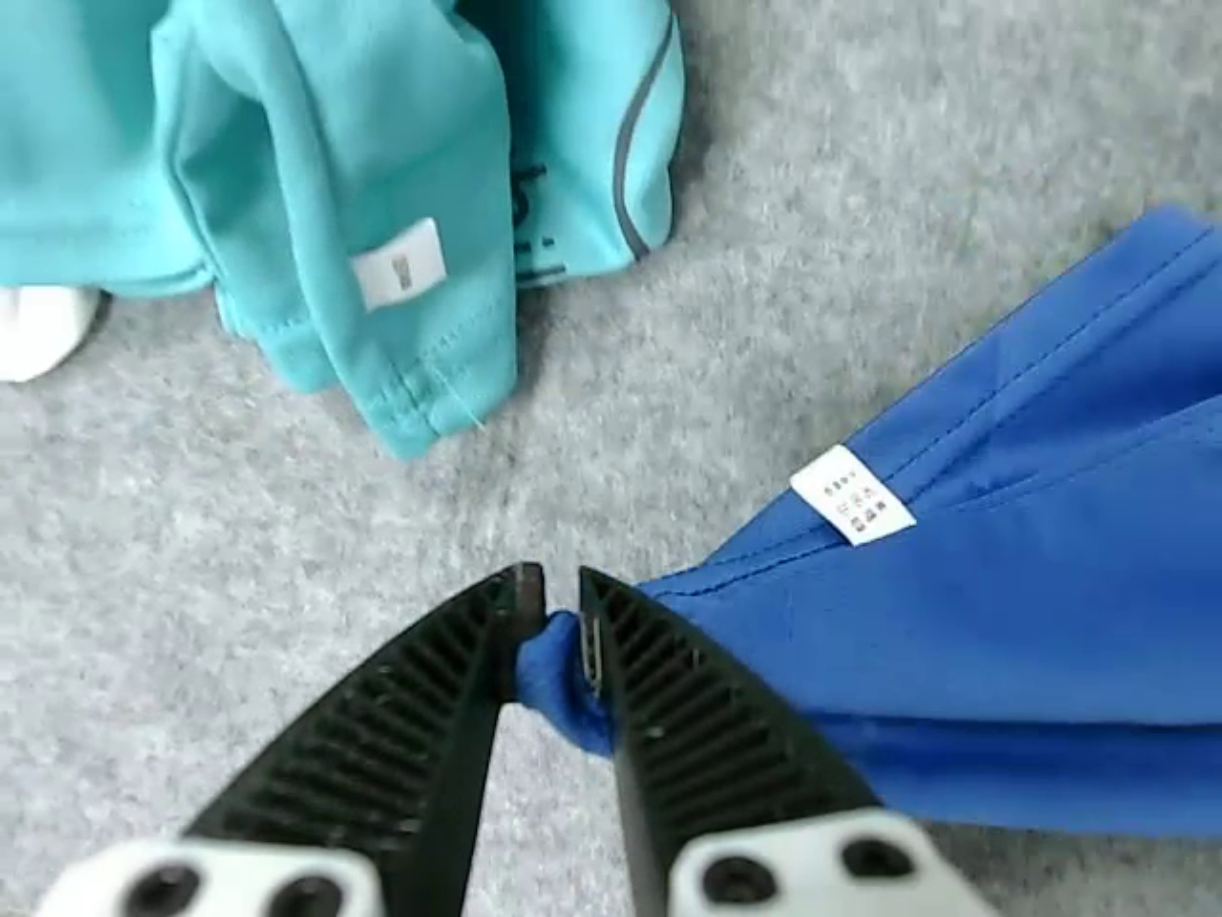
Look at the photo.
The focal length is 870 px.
Question: Determine the physical width of the white tag at pixel (396, 272).
Answer: 1.7 cm

Question: From where this photo was taken, how far away is the white tag at pixel (396, 272)?
Answer: 16.3 cm

